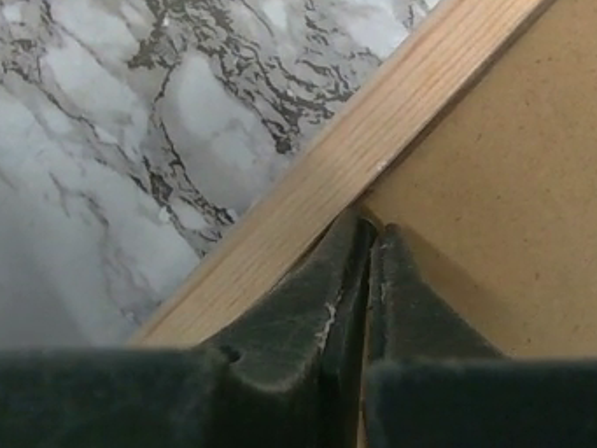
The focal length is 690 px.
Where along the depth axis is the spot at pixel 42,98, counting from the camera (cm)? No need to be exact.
18 cm
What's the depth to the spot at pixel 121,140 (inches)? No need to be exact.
7 in
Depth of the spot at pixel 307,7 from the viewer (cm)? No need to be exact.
16 cm
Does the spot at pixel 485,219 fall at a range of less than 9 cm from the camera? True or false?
false
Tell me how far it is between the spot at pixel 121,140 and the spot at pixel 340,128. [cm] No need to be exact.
6 cm
